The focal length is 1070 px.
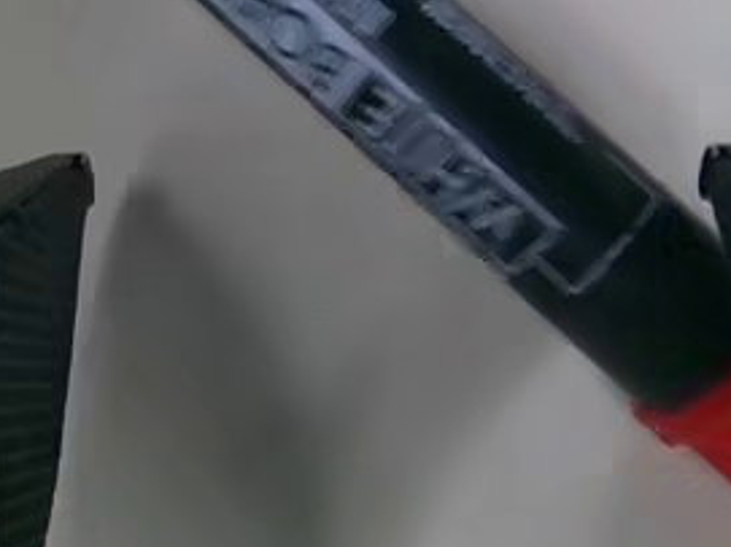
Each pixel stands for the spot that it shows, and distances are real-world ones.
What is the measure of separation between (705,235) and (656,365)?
15 millimetres

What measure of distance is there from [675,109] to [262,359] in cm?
6.0

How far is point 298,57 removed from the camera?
11.2cm

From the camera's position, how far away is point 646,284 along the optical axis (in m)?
0.111

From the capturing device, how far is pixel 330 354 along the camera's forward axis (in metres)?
0.119

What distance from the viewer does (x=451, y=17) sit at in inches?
4.42

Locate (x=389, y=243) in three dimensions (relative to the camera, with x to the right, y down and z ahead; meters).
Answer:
(0.003, -0.004, 0.124)

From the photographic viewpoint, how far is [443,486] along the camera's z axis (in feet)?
0.387

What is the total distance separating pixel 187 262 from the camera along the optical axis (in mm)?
117

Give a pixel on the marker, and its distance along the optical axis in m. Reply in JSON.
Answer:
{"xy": [378, 63], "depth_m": 0.110}

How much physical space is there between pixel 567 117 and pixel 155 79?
0.155ft

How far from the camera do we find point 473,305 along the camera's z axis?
124 millimetres

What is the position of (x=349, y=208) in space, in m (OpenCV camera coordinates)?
(-0.002, -0.008, 0.124)

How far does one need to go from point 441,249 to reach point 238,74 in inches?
1.24

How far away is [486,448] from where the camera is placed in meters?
0.120
